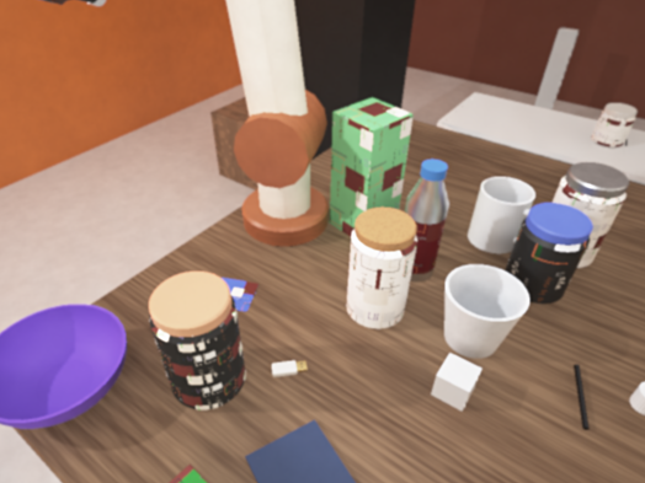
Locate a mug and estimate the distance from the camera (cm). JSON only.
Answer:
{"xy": [500, 216], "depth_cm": 67.1}

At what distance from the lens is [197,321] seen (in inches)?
16.39

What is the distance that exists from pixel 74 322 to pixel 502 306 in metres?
0.512

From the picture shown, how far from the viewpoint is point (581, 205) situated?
2.041 ft

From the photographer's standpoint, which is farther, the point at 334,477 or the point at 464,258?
the point at 464,258

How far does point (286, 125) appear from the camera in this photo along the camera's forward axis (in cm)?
59.7

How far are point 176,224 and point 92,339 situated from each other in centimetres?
180.9

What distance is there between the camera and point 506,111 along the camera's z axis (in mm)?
1595

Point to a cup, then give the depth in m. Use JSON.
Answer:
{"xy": [483, 300], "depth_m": 0.583}

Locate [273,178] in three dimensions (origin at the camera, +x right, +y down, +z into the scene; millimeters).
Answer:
(-67, -86, 650)

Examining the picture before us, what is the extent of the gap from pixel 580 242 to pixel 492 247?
0.149 metres

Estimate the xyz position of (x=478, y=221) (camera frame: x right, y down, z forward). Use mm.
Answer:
(228, -29, 702)

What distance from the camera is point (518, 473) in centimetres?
45.0

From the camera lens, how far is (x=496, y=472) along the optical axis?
45.0 centimetres

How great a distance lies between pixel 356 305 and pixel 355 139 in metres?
0.223

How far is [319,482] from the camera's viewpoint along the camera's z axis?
433 millimetres

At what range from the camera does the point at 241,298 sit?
0.625 meters

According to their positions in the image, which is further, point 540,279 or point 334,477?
point 540,279

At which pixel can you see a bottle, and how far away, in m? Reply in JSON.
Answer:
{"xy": [427, 216], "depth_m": 0.588}

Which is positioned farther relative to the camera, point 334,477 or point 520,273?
point 520,273
